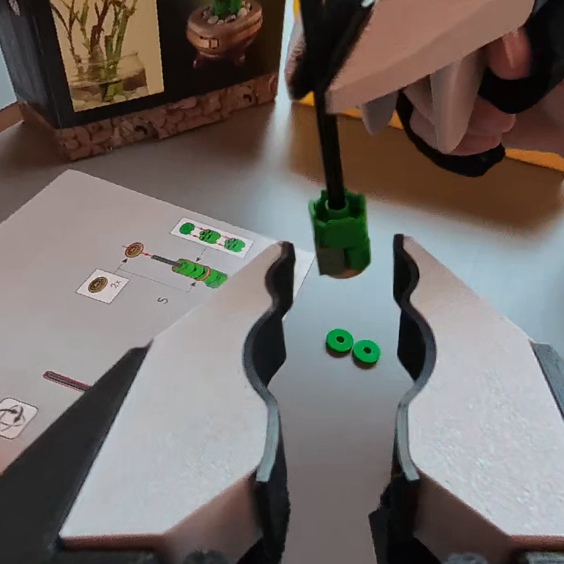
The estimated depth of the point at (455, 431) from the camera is 7.4 centimetres.
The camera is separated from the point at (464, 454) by 7.0 centimetres.
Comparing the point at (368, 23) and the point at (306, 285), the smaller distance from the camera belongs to the point at (368, 23).
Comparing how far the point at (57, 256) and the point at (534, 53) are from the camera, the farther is the point at (57, 256).
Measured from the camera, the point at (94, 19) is 32.0 centimetres away.
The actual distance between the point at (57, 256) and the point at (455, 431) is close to 28.2 centimetres.
